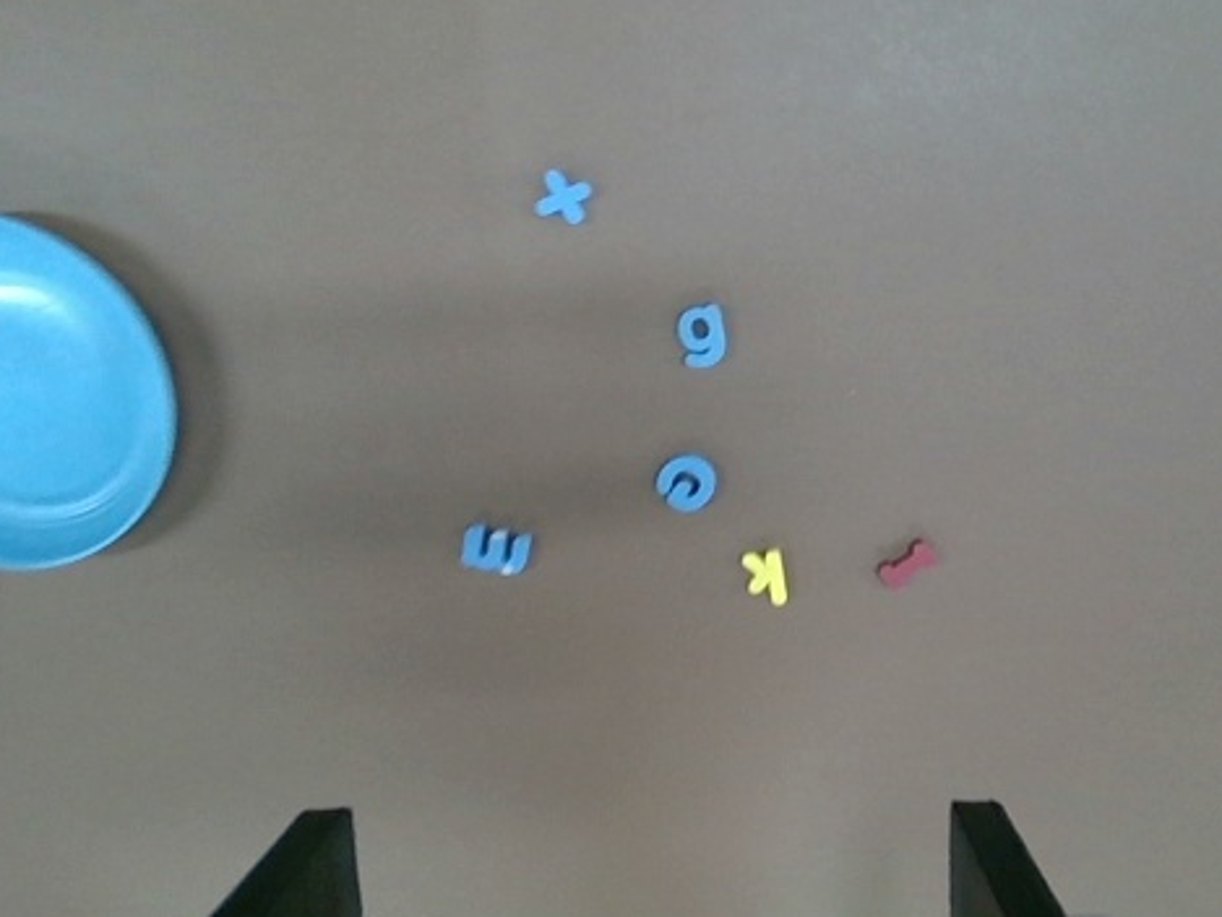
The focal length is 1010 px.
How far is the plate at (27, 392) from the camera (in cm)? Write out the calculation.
Actual size ≈ 19.2 cm
Edge pixels: (28, 225), (28, 566)
Size in pixels = 566 - 225 = 341 px
Distance = focal length × actual size / size in pixels = 1010 × 19.2 / 341 = 56.9 cm
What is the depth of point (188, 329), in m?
0.555
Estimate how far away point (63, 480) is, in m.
0.571
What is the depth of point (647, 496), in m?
0.579
